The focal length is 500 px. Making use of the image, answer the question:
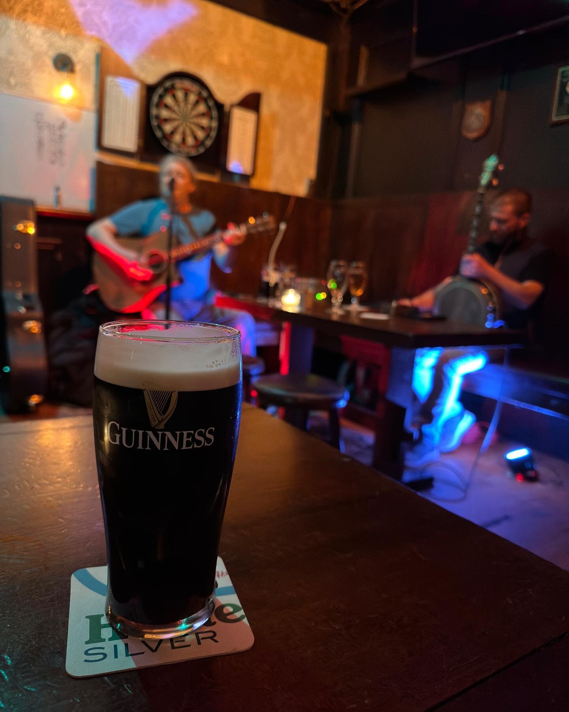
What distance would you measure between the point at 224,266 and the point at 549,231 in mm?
1859

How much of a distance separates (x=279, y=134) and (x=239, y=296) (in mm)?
1760

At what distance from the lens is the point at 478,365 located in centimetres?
216

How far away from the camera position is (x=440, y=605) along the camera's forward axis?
38cm

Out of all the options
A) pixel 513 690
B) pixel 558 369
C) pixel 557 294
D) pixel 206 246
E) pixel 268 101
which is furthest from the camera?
pixel 268 101

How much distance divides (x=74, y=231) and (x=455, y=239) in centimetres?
239

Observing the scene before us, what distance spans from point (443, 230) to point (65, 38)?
256 cm

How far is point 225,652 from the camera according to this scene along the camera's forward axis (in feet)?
1.04

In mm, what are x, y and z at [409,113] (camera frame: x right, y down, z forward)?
(794, -1539, 3176)

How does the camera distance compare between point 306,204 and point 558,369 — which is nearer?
point 558,369

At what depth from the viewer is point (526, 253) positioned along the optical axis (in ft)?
7.32

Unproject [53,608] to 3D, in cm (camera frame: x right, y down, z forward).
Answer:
(-16, 17, 34)

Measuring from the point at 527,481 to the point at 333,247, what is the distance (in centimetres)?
276

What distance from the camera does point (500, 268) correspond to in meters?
2.41

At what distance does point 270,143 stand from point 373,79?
1988 mm

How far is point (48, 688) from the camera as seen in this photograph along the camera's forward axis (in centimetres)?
28

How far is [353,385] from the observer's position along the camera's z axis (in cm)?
319

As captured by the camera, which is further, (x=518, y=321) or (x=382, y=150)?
(x=382, y=150)

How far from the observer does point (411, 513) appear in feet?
1.70

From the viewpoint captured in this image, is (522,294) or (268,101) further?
(268,101)

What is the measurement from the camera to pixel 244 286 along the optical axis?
379cm

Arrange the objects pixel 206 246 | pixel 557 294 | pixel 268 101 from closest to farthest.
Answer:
pixel 557 294 < pixel 206 246 < pixel 268 101

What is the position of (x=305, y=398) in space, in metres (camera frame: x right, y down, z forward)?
(0.07, 0.15, 1.70)
